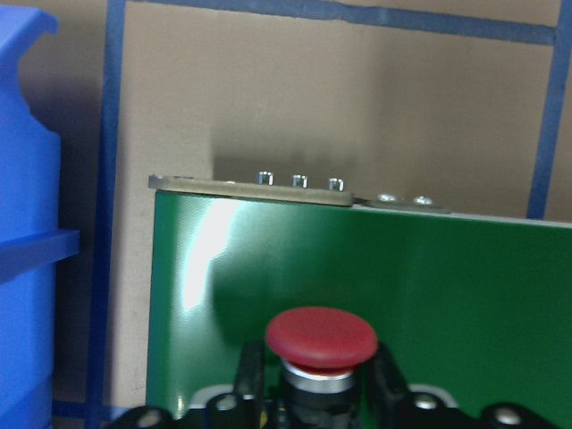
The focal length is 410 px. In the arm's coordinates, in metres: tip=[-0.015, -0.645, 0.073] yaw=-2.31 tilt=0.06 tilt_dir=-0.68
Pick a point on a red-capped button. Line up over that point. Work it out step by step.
Red-capped button: at (318, 339)
Where the gripper would land: (320, 364)
Offset right in the picture ≈ -0.001 m
Offset up in the picture ≈ 0.018 m
Picture right, in the arm's axes = (cos(yaw), sin(yaw)) = (cos(-2.31), sin(-2.31)) = (-0.674, -0.739)
Picture up, in the arm's axes = (-sin(yaw), cos(yaw)) = (0.739, -0.674)
Move = offset right · picture right + offset up · picture up = -0.001 · (-0.674, -0.739) + 0.018 · (0.739, -0.674) = (0.014, -0.011) m
New position = tip + move = (-0.015, -0.645) + (0.014, -0.011) = (-0.001, -0.656) m
Length of the move = √(0.014² + (-0.011)²) = 0.018 m
Lined up already (within 0.02 m)? 0.018 < 0.02, so yes
